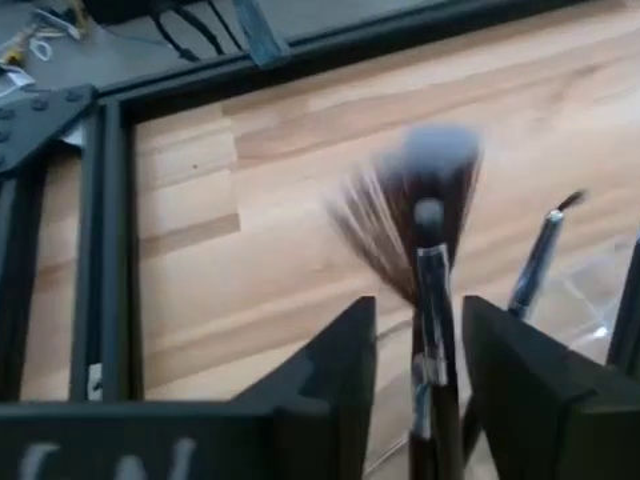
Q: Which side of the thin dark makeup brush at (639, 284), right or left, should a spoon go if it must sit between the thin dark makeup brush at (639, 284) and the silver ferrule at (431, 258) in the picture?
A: left
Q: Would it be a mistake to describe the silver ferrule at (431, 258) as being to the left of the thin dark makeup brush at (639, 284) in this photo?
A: no
